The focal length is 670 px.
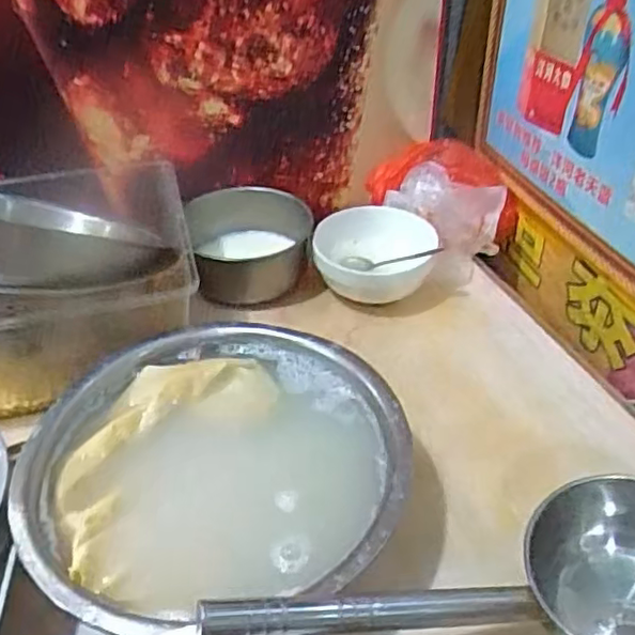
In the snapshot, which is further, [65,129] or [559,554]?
[65,129]

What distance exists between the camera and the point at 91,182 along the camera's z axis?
86.2 cm

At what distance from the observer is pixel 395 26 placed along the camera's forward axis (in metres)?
0.88

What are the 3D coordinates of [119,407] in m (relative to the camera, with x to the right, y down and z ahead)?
(-0.185, 0.084, 0.624)

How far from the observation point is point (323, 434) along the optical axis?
587 millimetres

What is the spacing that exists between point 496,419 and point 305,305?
28.2cm

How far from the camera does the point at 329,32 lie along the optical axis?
2.811 ft

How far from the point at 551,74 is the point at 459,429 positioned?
0.46m

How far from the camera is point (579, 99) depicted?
2.552ft

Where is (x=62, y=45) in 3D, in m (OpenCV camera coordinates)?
(-0.293, -0.313, 0.771)

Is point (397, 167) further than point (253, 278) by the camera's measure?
Yes

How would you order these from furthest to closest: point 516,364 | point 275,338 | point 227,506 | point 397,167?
point 397,167
point 516,364
point 275,338
point 227,506

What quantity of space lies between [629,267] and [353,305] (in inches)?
12.84

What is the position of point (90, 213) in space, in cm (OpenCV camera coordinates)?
(-28.7, -13.2, 84.8)

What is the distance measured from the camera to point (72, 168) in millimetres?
863

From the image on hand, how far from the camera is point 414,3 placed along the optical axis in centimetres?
88.0

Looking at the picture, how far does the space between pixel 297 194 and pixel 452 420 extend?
1.368 ft

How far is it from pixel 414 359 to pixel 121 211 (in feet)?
1.36

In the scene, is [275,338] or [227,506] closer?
[227,506]

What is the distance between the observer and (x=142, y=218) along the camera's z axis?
860 millimetres

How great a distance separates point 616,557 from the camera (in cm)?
56.2

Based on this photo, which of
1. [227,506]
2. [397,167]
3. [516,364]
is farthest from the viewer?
[397,167]

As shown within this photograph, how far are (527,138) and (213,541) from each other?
673 millimetres
